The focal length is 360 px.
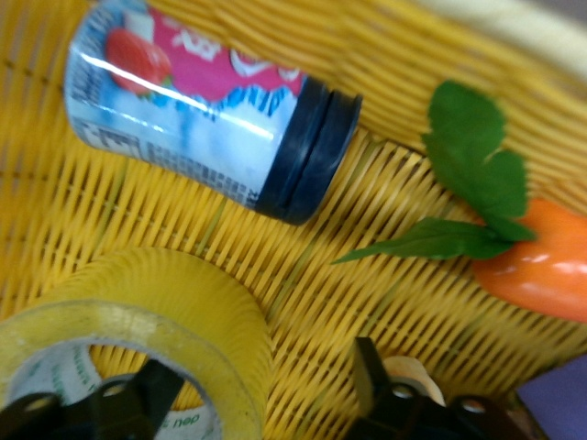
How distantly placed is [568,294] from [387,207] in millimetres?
69

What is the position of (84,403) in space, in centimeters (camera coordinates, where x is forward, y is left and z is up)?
(11.0, 6.6, -5.7)

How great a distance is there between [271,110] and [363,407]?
108 millimetres

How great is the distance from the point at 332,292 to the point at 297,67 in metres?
0.100

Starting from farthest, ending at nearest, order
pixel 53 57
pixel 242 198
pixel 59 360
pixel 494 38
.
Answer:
pixel 59 360, pixel 53 57, pixel 242 198, pixel 494 38

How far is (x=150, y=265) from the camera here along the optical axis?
145 millimetres

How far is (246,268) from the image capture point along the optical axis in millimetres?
162

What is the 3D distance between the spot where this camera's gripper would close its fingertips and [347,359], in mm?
39

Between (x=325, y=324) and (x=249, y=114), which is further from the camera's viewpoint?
(x=325, y=324)

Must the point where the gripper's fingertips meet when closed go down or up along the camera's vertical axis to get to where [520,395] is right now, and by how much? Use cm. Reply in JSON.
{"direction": "down", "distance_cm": 2.4}

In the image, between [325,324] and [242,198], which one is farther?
[325,324]

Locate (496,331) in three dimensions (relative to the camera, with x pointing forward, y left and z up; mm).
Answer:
(168, -96, -52)

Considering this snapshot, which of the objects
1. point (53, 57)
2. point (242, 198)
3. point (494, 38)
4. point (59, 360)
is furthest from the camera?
point (59, 360)

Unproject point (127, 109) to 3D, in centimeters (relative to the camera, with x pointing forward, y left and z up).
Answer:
(9.4, 4.5, 3.0)

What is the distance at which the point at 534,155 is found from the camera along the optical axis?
110mm

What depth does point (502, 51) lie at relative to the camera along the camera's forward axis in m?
0.082

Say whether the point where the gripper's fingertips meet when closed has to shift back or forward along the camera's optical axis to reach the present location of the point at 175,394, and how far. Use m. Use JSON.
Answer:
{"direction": "back", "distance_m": 0.020}

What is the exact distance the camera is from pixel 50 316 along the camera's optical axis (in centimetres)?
11.7

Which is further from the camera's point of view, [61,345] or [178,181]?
[178,181]

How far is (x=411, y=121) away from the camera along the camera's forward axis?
4.76 inches

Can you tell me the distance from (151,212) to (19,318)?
60 mm

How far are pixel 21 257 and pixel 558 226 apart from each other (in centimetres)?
21.8

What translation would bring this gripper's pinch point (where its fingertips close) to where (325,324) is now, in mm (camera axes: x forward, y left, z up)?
(7, -25, 10)

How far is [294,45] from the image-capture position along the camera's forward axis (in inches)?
4.08

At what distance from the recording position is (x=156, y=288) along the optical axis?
0.432ft

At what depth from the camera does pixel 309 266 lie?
161mm

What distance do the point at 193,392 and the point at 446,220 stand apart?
0.149 meters
